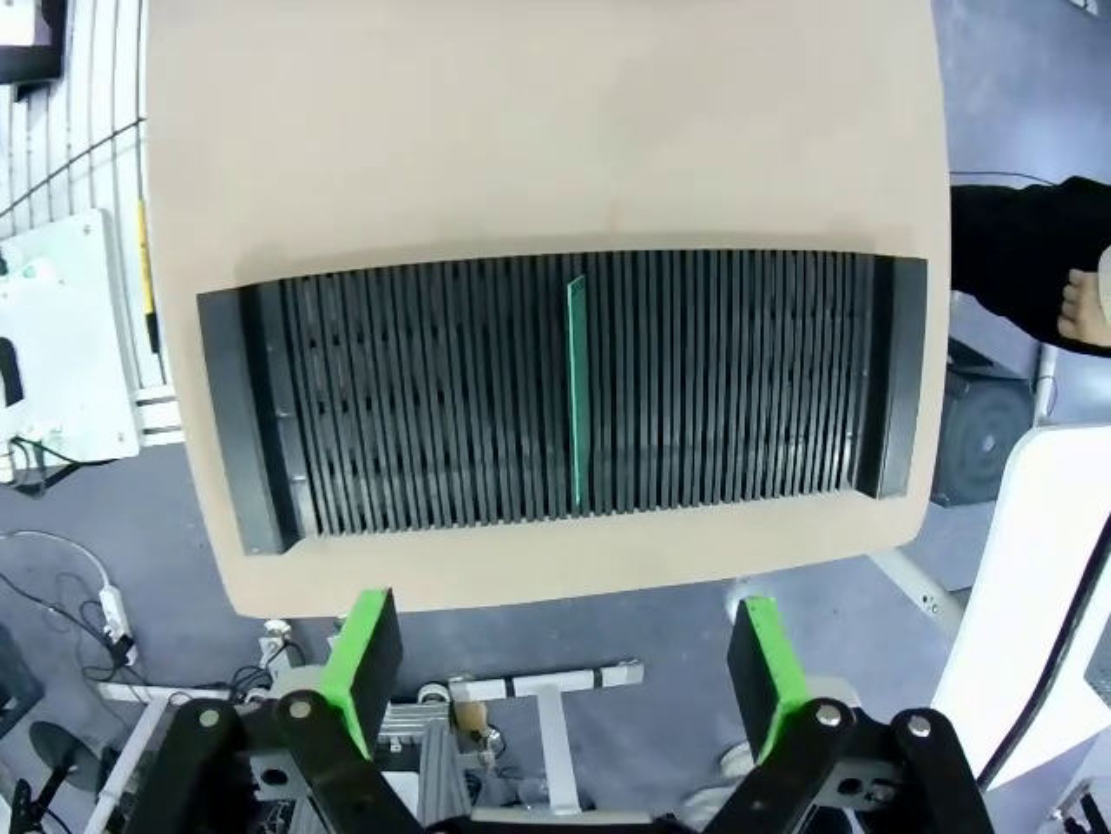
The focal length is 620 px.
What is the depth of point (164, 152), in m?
0.339
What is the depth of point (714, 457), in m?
0.428
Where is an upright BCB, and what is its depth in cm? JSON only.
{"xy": [577, 397], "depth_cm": 39.2}
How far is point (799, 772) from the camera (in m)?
0.078
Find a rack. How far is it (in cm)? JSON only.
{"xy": [349, 391], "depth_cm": 38.7}
